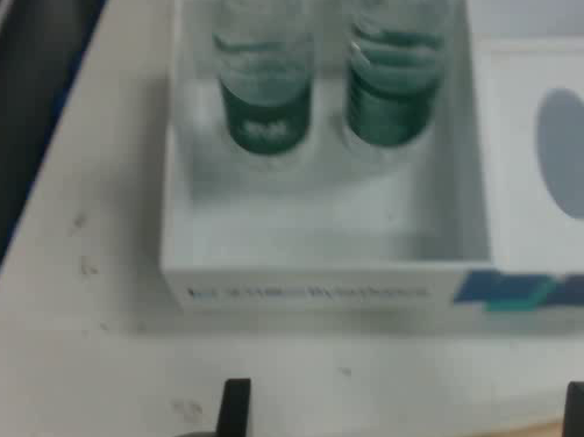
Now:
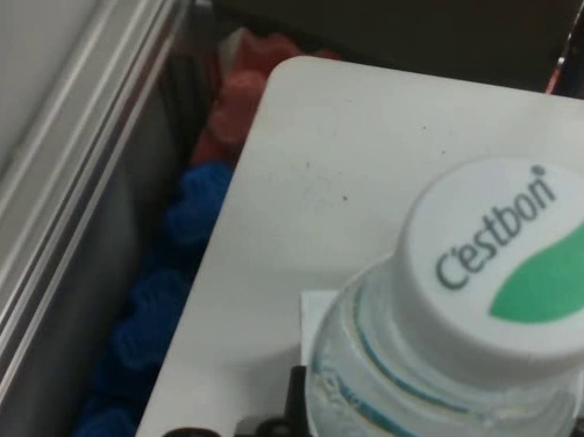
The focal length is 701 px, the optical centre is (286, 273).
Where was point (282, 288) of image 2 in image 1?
[171, 11]
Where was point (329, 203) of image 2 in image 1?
out of view
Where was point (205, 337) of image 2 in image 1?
[102, 52]
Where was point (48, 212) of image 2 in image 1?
out of view
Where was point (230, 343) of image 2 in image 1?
[124, 57]
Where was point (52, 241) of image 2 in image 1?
out of view
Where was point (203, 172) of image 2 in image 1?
out of view
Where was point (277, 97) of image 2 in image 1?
out of view
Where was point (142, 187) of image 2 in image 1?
out of view
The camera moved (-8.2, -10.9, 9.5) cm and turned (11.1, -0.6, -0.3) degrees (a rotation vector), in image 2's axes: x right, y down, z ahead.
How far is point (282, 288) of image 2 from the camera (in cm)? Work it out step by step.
In image 1: (171, 11)
Lens distortion: small
With the camera's turn undone = (171, 11) rotated by (-11.1, 0.6, 0.3) degrees = (185, 157)
Disparity in y = 157 - 288 = -131 px
Pixels from centre = 157 - 273 = -116 px
Depth = (focal length * move down - pixels from centre * move ahead) / disparity = (701 * (-10.9) - (-116) * 9.5) / (-131) = (-7640.9 - (-1102)) / (-131) = -6538.9 / (-131) = 49.9 cm
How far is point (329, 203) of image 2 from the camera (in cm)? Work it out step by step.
In image 1: out of view, so can't triangulate
Depth by eye ~ 53.8 cm
